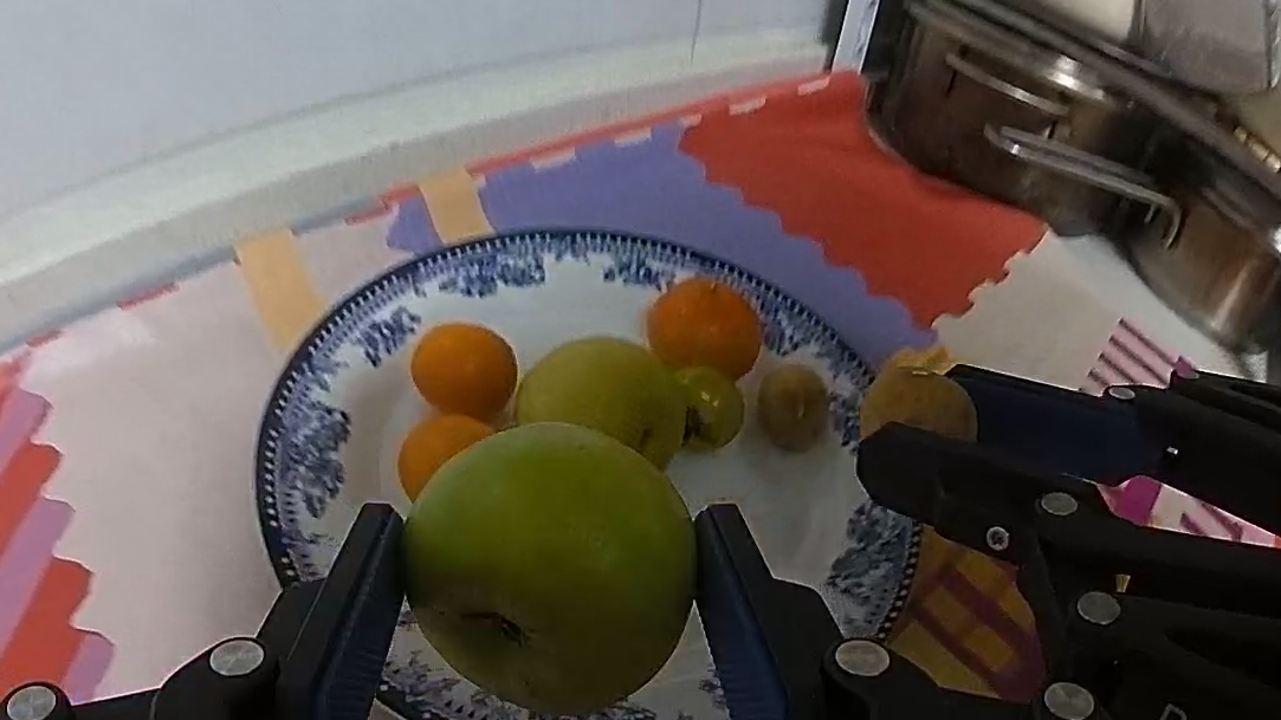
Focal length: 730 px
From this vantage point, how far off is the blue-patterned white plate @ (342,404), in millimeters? ~237 millimeters
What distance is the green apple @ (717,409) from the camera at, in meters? ~0.227 meters
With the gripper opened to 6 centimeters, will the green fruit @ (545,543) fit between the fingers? yes
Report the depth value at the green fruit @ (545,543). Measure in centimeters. ~9.5 centimeters
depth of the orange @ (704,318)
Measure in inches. ~9.8 inches
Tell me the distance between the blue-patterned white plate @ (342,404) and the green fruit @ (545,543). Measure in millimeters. ~159 millimeters
